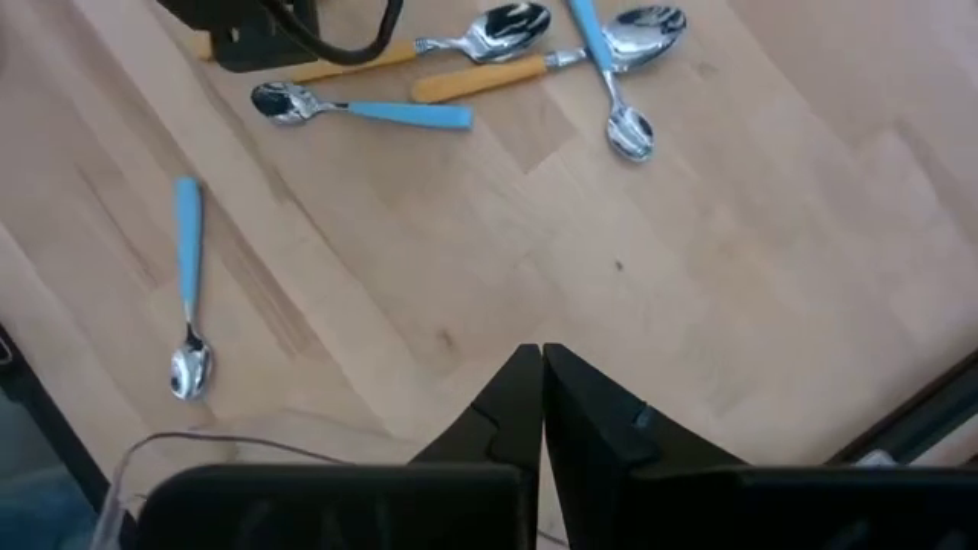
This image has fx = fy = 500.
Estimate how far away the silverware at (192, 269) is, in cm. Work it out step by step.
Physical span ≈ 15.4 cm
Opposite edges: (190, 399), (195, 182)
Span in the image = √((195 - 190)² + (399 - 182)²) = 217 px
Distance = focal length × physical span / span in the image = 500 × 15.4 / 217 = 35.5 cm
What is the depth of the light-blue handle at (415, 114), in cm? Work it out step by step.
Physical span ≈ 8.8 cm
Opposite edges: (351, 111), (472, 118)
Span in the image = √((472 - 351)² + (118 - 111)²) = 121 px
Distance = focal length × physical span / span in the image = 500 × 8.8 / 121 = 36.4 cm
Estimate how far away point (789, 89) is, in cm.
34.4
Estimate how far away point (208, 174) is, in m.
0.358
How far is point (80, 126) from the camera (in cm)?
36.3
